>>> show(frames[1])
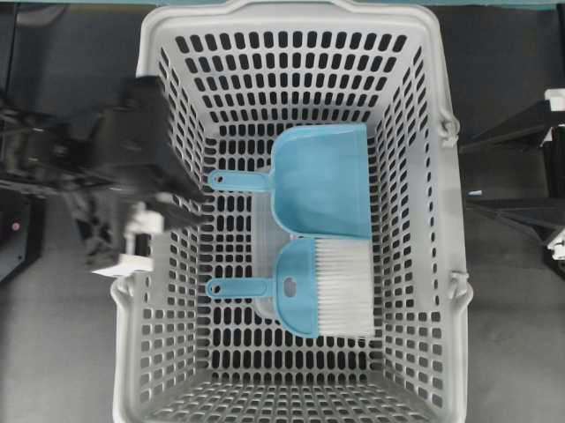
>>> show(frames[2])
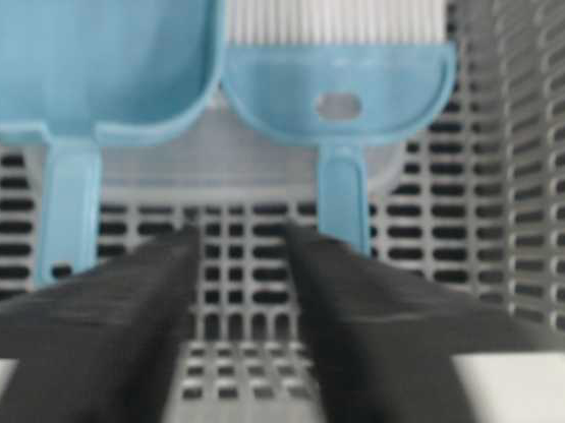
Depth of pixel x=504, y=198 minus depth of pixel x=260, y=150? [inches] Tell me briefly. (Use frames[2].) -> The gap is 3.0 inches.
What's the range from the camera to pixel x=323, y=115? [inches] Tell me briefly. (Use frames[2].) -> About 14.0 inches from the camera.
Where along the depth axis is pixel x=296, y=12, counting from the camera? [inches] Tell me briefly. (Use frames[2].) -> The depth is 14.6 inches.
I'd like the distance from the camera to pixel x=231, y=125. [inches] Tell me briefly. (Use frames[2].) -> Around 13.7 inches.
